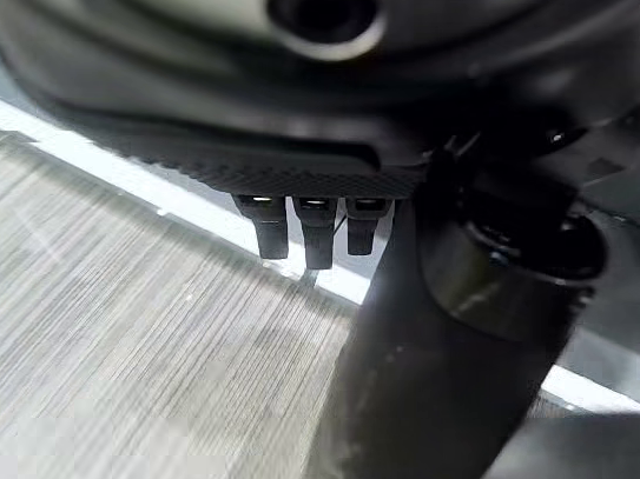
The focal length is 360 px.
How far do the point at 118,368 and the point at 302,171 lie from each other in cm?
60.8

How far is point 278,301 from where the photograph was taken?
0.605 m

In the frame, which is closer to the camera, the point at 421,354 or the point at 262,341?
the point at 421,354

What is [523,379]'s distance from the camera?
2.21 inches

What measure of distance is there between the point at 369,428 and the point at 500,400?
0.094ft

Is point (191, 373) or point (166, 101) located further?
point (191, 373)

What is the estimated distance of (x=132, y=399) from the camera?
53.5 cm

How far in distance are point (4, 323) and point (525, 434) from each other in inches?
29.24

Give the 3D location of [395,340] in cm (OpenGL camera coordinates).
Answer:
(1.4, -1.9, -6.3)

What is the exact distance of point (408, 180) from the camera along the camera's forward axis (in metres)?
0.069

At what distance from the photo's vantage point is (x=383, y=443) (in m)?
0.072

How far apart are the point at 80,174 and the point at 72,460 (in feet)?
1.628

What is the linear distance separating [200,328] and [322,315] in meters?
0.194

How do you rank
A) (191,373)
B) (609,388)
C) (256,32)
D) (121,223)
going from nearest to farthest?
(256,32) < (609,388) < (191,373) < (121,223)

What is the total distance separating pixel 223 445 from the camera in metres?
0.501

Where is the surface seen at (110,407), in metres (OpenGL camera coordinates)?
(-0.298, -0.242, -0.530)

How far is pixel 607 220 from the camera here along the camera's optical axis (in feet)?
1.636

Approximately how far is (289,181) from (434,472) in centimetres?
6.8

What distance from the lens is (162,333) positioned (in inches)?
22.95

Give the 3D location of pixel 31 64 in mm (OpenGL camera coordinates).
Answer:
(-39, 23, -53)

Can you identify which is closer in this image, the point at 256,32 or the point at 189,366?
the point at 256,32

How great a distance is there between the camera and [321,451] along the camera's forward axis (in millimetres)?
88

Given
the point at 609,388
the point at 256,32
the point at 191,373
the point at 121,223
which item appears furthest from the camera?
the point at 121,223
